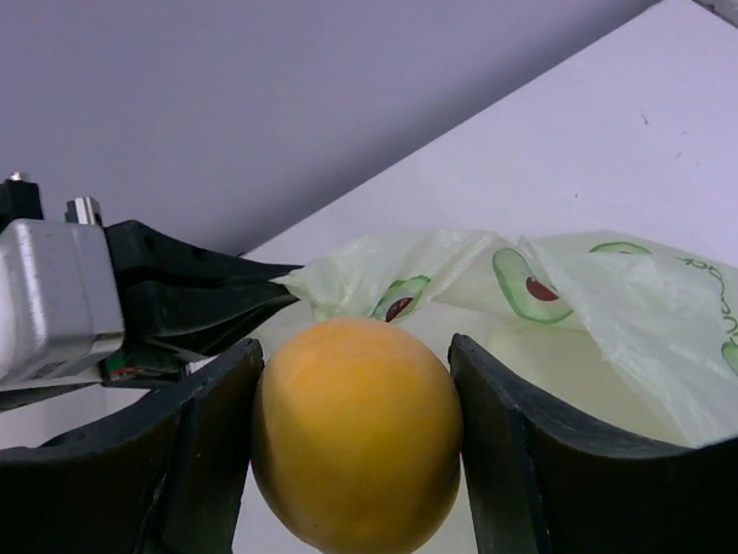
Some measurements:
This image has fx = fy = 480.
The round orange fruit at 355,440 is at a depth of 109 millimeters.
The camera is separated from the surface at 249,230 by 647 millimeters.
The range from the camera to the surface at 569,445 is 65 millimeters.
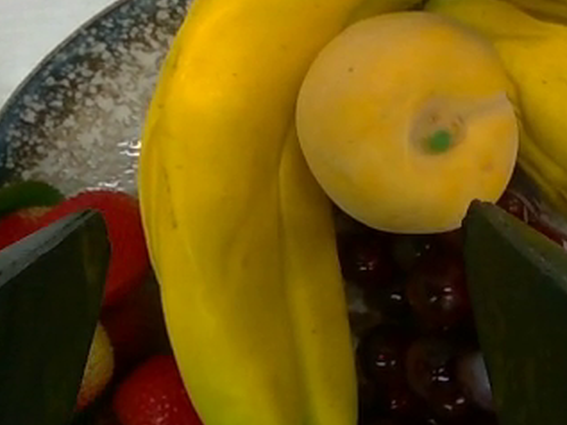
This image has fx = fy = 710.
The round yellow fruit at 405,118 is at a depth of 177 millimeters.
The camera is separated from the plate at 83,100 by 258 millimeters.
The range from the camera to the surface at 532,422 is 110 millimeters.
